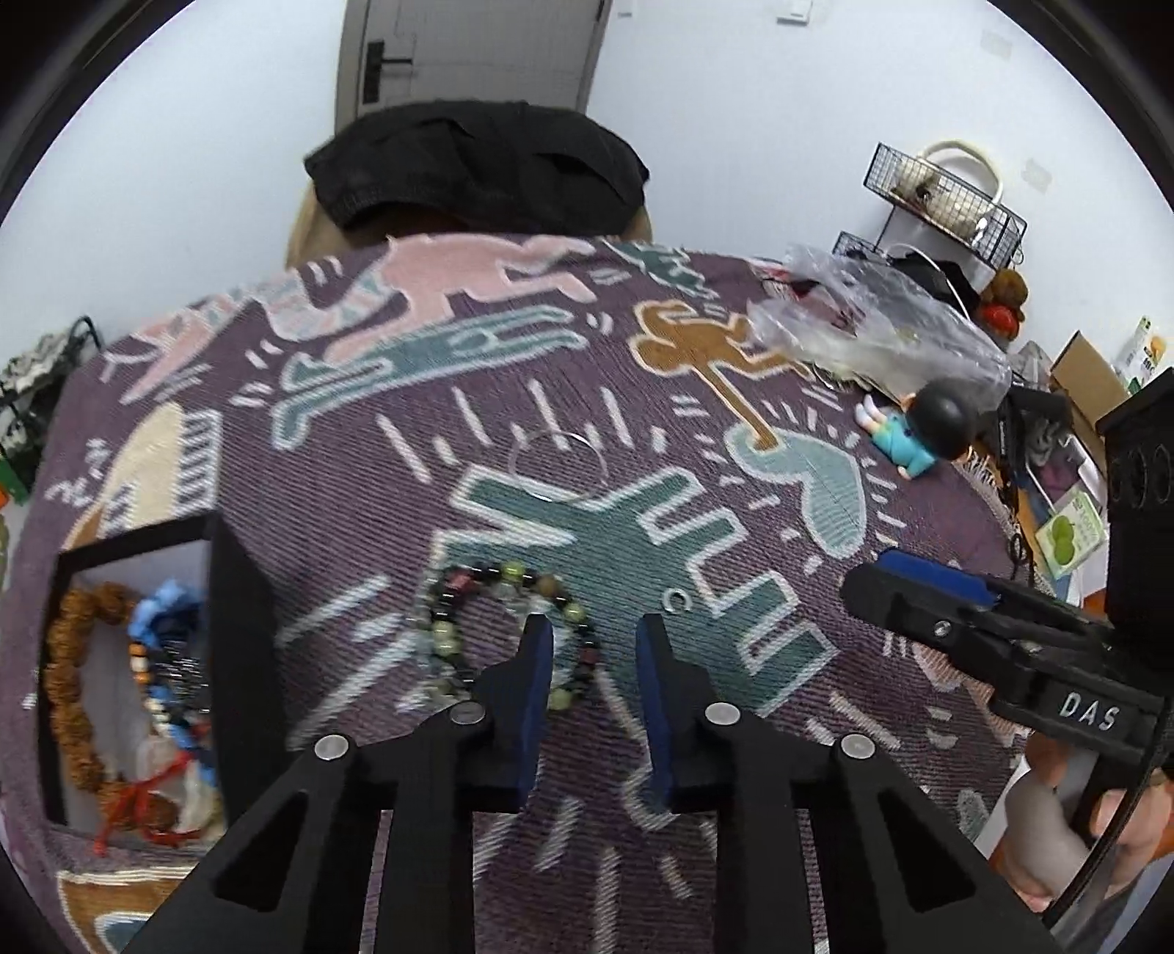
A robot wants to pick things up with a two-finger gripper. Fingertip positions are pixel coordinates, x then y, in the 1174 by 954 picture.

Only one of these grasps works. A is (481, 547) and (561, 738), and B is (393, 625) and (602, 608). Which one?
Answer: A

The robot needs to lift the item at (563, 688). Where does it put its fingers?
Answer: [[511, 620], [545, 557]]

